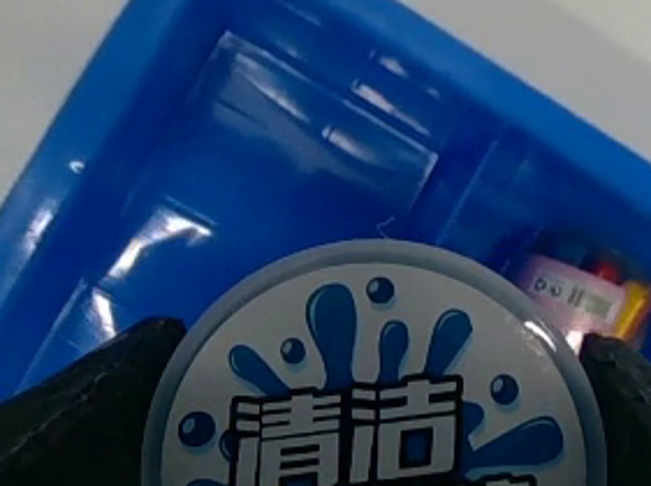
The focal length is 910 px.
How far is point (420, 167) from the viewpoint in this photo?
288mm

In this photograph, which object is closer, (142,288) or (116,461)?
(116,461)

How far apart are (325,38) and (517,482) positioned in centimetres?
14.4

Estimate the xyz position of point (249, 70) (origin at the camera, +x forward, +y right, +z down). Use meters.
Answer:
(0.285, -0.023, -0.053)

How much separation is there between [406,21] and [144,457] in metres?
0.125

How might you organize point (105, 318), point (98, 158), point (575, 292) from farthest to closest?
point (105, 318), point (575, 292), point (98, 158)

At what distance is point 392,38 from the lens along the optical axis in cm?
21.1

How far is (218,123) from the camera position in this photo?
0.284 meters

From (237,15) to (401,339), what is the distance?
0.156 meters

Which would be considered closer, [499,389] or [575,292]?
[499,389]

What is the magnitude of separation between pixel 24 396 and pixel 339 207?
18.4 cm

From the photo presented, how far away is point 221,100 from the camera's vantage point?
28.4 cm

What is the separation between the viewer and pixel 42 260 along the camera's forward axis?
20.9 centimetres

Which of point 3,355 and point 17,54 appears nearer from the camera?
point 3,355

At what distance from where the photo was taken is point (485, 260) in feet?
0.934

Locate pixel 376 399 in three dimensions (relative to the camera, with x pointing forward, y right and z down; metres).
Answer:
(0.121, 0.007, 0.021)

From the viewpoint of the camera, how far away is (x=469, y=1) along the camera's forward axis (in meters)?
0.299

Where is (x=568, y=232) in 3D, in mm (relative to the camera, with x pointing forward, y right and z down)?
(261, 71, -3)

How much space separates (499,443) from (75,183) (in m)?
0.120

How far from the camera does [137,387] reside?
12.6cm

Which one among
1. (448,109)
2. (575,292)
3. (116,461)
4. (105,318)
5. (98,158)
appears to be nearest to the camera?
(116,461)

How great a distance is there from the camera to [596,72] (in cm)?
30.4

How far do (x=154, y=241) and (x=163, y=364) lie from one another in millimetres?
152
